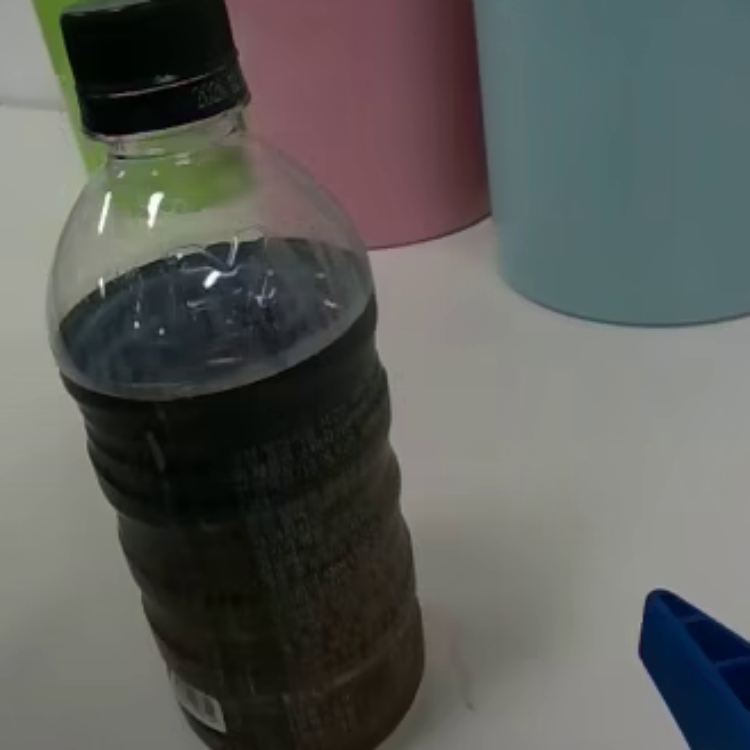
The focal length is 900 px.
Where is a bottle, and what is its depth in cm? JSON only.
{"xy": [238, 388], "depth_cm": 16.5}
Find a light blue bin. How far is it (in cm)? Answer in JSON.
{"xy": [669, 5], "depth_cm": 31.0}
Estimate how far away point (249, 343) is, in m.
0.17
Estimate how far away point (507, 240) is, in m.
0.42
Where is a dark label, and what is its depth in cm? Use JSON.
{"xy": [256, 596], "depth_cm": 19.1}
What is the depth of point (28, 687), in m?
0.27
